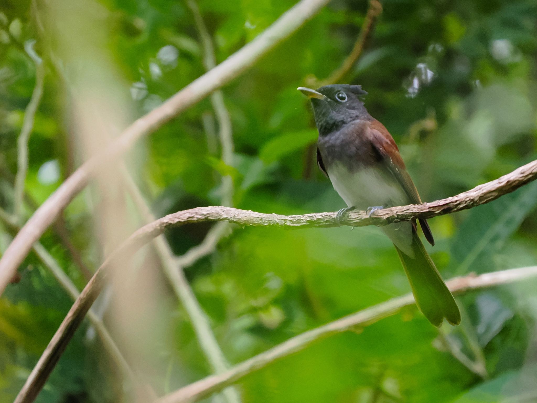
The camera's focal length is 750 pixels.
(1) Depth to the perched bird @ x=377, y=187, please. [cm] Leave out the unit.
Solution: 46.3
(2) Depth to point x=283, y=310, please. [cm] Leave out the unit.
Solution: 50.8
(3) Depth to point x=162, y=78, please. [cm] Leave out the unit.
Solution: 59.0
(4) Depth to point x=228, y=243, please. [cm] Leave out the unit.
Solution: 53.3
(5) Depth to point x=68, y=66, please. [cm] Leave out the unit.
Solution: 54.8
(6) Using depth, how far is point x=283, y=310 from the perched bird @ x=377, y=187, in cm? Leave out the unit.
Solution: 11.0
